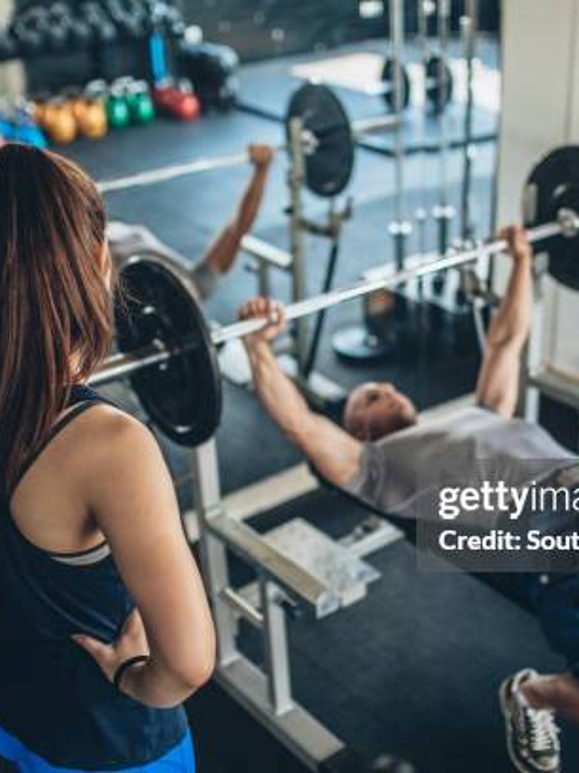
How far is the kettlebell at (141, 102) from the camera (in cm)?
750.0
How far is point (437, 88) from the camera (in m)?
5.061
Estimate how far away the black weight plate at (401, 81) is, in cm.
665.2
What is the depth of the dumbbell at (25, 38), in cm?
713.3
